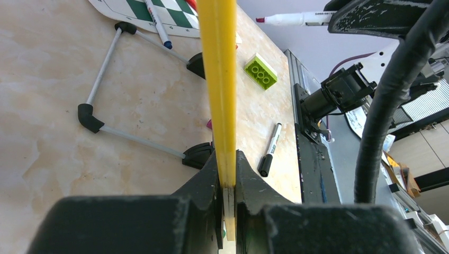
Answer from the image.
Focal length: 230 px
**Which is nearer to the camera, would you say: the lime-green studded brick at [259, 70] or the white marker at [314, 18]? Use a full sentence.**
The lime-green studded brick at [259, 70] and the white marker at [314, 18] differ in depth, and the closer of them is the white marker.

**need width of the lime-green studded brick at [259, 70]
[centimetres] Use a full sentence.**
The lime-green studded brick at [259, 70] is roughly 4.2 centimetres across.

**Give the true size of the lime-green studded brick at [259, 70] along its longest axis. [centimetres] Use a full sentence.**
A ruler laid along the lime-green studded brick at [259, 70] would read about 7.0 centimetres.

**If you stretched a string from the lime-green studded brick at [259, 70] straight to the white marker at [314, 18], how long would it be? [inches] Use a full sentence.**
Measured point to point, the lime-green studded brick at [259, 70] and the white marker at [314, 18] are 11.4 inches apart.

